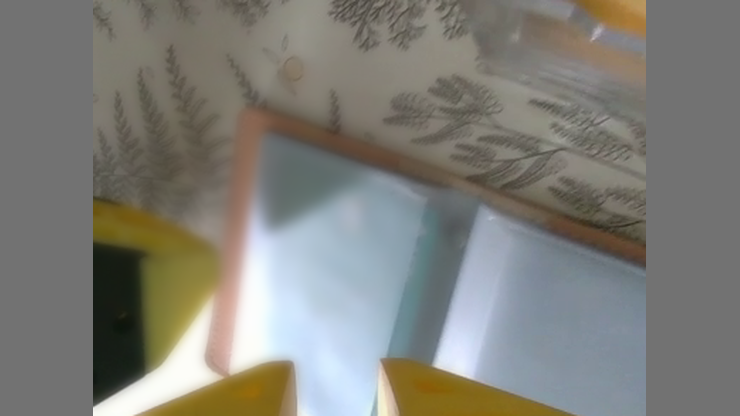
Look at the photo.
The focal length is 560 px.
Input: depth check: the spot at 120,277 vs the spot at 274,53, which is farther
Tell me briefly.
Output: I think the spot at 274,53.
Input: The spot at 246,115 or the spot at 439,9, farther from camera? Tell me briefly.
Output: The spot at 246,115 is deeper.
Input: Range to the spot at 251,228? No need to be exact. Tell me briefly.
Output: Roughly 196 mm from the viewpoint.
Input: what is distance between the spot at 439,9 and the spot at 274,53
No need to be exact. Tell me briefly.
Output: I get 57 mm.
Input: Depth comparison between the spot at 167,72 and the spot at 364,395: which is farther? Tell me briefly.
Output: That's the spot at 167,72.
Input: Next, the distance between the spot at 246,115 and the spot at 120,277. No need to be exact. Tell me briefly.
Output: Approximately 70 mm.
